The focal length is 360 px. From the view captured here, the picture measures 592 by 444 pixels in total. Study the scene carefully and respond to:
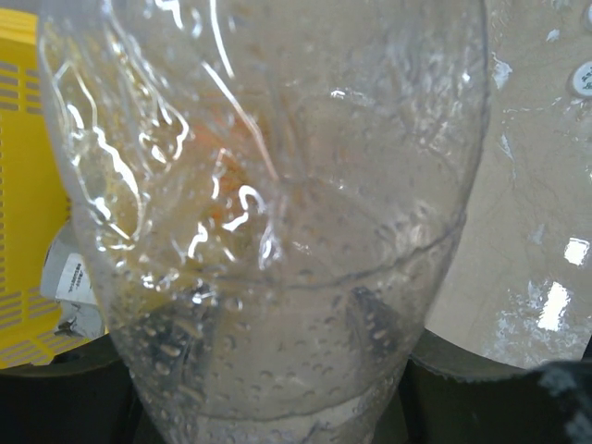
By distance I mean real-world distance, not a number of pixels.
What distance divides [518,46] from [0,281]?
688 millimetres

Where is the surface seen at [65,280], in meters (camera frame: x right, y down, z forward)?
(-0.294, 0.069, 0.443)

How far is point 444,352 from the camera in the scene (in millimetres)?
74

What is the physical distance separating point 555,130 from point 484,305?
0.186m

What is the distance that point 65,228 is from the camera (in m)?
0.460

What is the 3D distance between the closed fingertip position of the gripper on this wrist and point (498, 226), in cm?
30.3

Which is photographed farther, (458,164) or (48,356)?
(48,356)

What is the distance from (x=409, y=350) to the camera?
3.02 inches

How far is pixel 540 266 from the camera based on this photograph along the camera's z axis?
354 millimetres

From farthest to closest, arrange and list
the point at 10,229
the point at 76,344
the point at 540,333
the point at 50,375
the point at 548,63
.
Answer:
the point at 76,344, the point at 10,229, the point at 540,333, the point at 548,63, the point at 50,375

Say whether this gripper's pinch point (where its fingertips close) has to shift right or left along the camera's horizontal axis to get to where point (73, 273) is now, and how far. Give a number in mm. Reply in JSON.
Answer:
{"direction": "left", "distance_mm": 276}

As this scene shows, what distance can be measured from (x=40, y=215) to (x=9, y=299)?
0.421 feet

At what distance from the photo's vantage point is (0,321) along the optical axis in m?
0.512

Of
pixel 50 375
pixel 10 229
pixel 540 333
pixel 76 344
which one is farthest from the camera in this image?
pixel 76 344

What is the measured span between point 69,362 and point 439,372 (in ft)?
0.215

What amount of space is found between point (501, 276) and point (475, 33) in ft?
0.798

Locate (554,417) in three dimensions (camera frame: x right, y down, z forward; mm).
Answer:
(23, 18, 33)

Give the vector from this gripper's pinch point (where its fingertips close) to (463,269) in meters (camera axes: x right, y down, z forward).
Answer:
(0.183, 0.024, 0.240)

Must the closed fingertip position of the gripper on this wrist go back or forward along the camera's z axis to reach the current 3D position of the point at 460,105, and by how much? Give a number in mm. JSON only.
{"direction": "forward", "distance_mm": 211}

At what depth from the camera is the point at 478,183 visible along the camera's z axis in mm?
367

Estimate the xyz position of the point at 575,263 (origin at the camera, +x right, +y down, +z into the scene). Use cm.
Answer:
(26.1, 3.6, 34.0)

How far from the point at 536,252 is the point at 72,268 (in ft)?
1.723

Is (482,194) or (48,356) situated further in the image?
(48,356)

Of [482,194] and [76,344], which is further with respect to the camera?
[76,344]

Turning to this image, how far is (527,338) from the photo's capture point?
369mm

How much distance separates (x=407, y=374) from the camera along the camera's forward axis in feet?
0.216

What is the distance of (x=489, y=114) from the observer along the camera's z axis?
353 millimetres
